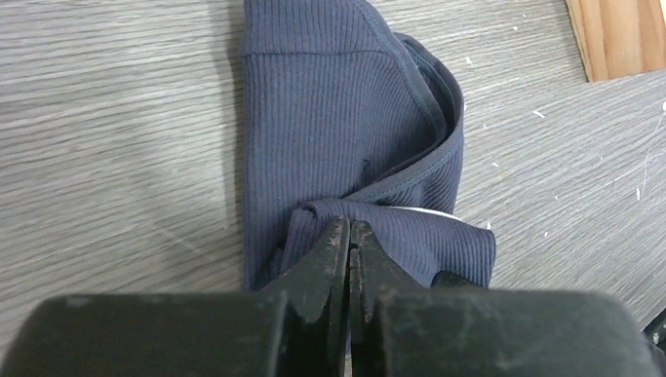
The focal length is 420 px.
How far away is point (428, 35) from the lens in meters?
0.199

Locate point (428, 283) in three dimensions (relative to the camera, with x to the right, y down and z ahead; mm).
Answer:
(36, 35, 155)

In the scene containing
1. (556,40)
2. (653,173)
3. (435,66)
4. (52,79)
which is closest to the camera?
(52,79)

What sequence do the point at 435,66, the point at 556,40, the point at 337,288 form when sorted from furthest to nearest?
1. the point at 556,40
2. the point at 435,66
3. the point at 337,288

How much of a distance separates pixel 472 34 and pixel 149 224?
176 mm

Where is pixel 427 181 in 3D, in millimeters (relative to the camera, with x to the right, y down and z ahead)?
(38, -3, 166)

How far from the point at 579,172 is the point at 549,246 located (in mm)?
55

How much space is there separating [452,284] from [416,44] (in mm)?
103

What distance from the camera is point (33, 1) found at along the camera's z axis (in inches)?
4.97

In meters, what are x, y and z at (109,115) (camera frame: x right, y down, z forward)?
(-0.071, -0.023, 0.136)

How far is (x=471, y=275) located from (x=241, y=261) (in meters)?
0.086

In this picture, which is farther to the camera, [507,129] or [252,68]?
[507,129]

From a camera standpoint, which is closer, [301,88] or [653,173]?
[301,88]

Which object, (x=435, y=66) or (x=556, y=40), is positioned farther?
(x=556, y=40)

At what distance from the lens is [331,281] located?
0.090 metres

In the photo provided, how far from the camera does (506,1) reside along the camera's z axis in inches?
8.88

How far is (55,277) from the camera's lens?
129 millimetres

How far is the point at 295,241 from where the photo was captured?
140mm

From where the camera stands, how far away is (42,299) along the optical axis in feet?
0.419

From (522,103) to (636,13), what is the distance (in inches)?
3.16

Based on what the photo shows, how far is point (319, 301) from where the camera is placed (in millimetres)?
77

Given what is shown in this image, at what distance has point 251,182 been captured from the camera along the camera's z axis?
149 millimetres
